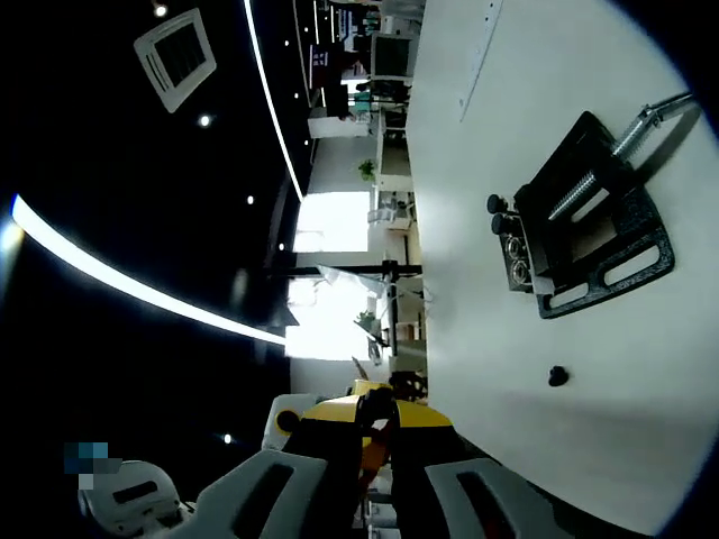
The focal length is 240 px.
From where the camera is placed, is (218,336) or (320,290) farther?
(320,290)

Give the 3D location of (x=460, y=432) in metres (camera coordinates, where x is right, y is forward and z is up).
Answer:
(0.167, 0.359, -0.276)

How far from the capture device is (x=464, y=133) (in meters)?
0.34

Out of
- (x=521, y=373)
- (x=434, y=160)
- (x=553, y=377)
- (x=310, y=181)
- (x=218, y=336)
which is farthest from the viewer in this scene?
(x=310, y=181)

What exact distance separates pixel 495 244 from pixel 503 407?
0.703ft

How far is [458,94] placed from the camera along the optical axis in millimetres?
316

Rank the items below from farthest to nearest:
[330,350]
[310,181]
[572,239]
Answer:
[310,181] → [330,350] → [572,239]

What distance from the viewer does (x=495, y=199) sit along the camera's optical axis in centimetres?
17.8

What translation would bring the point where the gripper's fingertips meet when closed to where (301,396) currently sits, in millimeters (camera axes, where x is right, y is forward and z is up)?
(-75, 94, -54)

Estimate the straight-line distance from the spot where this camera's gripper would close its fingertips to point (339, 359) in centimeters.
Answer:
393.7

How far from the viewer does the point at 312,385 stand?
3743 millimetres

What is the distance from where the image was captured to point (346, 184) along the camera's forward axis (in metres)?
4.67

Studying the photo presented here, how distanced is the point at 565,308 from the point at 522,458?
0.17 meters

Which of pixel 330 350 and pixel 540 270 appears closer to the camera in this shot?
pixel 540 270

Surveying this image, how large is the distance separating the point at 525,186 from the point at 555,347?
0.14 m

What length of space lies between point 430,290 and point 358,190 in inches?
176.59

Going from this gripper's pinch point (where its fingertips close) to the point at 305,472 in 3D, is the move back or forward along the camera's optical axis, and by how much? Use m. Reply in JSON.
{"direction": "back", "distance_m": 0.080}

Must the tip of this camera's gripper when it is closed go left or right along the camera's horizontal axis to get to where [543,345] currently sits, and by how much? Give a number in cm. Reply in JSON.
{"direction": "right", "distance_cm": 16.5}

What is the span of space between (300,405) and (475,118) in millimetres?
461

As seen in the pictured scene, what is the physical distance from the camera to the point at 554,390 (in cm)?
15.5

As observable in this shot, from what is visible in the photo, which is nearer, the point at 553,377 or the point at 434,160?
the point at 553,377

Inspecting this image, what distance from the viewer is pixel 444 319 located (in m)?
0.51

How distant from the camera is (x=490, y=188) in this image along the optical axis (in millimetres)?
283

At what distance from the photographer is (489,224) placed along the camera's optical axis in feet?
0.98

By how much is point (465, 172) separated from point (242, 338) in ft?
11.32

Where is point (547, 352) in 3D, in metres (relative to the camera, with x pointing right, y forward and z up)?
(0.169, 0.175, -0.064)

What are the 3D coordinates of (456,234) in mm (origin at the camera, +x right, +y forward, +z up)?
(168, 434, 98)
